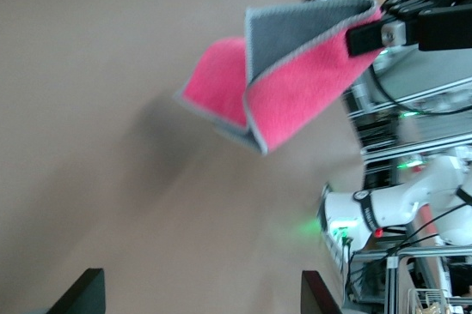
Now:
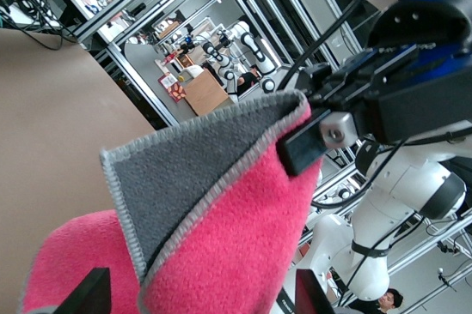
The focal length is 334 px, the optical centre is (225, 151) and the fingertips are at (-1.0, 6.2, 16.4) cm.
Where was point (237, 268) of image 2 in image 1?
[294, 94]
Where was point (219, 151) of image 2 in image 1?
[311, 27]
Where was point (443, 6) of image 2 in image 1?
out of view
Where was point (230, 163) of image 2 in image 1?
[314, 36]
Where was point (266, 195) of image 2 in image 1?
[329, 62]
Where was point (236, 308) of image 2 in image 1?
[285, 112]
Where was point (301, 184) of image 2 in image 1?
[355, 63]
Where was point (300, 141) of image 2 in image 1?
[363, 34]
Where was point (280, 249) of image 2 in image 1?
[323, 95]
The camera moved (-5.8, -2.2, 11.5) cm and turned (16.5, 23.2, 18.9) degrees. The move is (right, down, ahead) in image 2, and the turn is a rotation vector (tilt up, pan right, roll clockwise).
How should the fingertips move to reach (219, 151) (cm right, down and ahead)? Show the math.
Same point in image 1: (311, 27)
Lens distortion: small
With the camera's turn undone = (311, 27) rotated by (-16.5, -23.2, -18.9) degrees = (147, 130)
Disparity in x = 147 − 219 = -72 px
Pixels from centre = 147 − 225 = -78 px
Depth = (focal length × move right − pixels from centre × move ahead) / disparity = (334 × (-5.8) − (-78) × 11.5) / (-72) = (-1937.2 − (-897)) / (-72) = -1040.2 / (-72) = 14.4 cm
Right of the camera = (x − centre x) × depth / focal length = (219 − 225) × 14.4 / 334 = -0.3 cm
Down from the camera = (y − centre y) × depth / focal length = (151 − 151) × 14.4 / 334 = 0.0 cm
Offset = (right, down, depth) − fingertips = (-0.3, 0.0, 14.4) − (-1.0, 6.2, 16.4) = (0.7, -6.2, -2.0) cm
Would closing now pinch that exact spot? no
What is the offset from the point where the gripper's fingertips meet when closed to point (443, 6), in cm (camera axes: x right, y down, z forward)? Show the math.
Same point in image 1: out of view, so can't triangulate
Estimated depth ≈ 19.2 cm
Right of the camera ≈ 12.7 cm
Down from the camera ≈ -8.4 cm
Offset = (right, down, depth) − fingertips = (12.7, -8.4, 19.2) − (-1.0, 6.2, 16.4) = (13.7, -14.6, 2.8) cm
Would closing now pinch that exact spot? no
